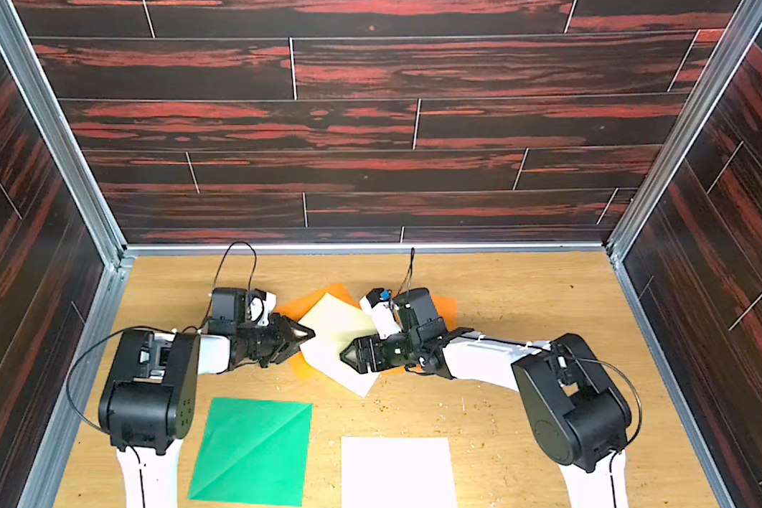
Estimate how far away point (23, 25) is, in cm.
86.9
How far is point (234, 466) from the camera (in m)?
0.91
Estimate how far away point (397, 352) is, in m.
0.91
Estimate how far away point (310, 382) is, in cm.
101.2
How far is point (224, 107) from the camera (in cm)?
96.8
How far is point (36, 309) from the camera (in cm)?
95.8
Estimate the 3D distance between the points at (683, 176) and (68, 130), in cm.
120.9
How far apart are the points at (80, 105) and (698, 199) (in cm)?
116.5
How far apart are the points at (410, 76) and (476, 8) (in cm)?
14.5
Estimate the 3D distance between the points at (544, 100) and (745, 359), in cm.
56.0
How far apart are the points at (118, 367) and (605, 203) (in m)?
1.06
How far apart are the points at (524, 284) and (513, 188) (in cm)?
21.3
